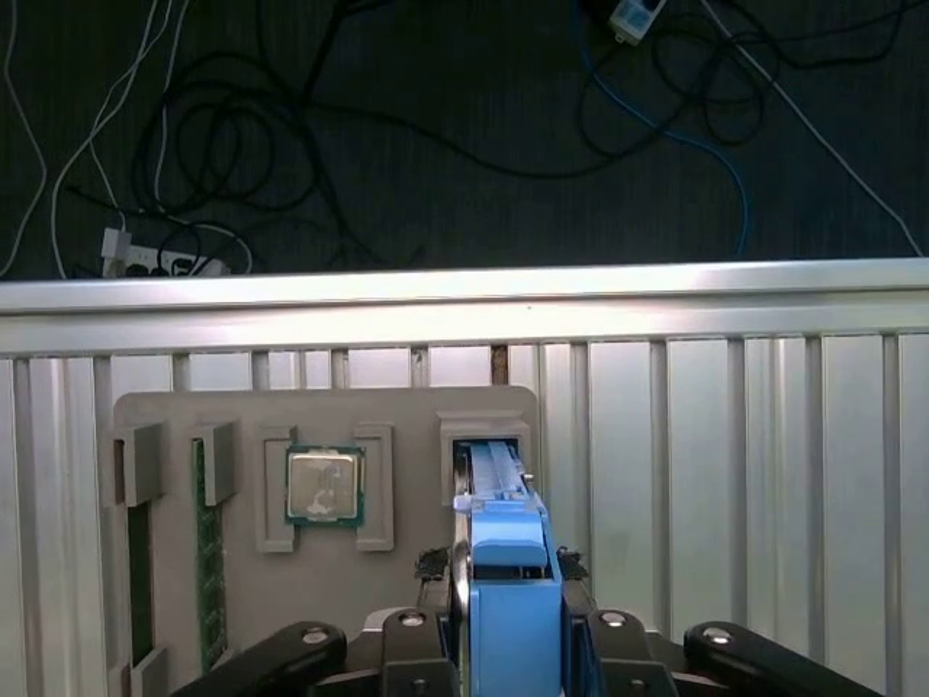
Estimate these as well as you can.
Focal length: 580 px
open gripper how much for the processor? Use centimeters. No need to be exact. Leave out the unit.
3
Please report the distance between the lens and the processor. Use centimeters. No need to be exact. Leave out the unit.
27
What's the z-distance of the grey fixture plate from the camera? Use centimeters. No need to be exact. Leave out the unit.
28
